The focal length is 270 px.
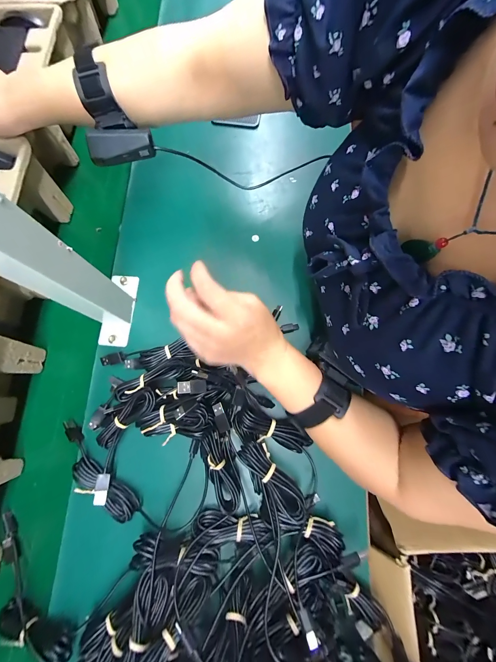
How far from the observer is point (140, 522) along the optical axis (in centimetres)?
30.6

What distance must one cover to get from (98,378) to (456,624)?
58.3 centimetres

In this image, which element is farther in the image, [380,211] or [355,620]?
[355,620]

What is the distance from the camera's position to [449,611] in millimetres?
396

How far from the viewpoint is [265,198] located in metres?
0.402

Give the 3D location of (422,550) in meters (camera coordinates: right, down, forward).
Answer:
(0.177, 0.222, 0.284)

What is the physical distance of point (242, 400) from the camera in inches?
12.06

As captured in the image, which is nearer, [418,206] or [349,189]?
[418,206]

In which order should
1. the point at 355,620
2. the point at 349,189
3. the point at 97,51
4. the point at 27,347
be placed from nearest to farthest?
1. the point at 349,189
2. the point at 97,51
3. the point at 355,620
4. the point at 27,347

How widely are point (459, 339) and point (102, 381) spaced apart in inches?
14.73

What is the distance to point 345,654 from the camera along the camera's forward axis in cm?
26.4

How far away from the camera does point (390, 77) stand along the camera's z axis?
0.582 ft

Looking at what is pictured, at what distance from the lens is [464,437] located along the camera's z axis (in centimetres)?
18.2

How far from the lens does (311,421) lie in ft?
0.892

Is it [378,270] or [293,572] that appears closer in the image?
[378,270]

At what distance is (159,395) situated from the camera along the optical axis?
0.304 metres

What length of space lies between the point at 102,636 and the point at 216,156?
66.5cm

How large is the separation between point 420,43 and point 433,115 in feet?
0.138

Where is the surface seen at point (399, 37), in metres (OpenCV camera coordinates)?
(0.092, -0.178, 0.162)

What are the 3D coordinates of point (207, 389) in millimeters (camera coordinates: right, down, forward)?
(-46, 64, 297)

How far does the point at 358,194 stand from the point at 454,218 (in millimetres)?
79

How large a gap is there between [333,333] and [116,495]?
1.012 feet

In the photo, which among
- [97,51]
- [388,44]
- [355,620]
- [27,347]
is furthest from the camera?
[27,347]
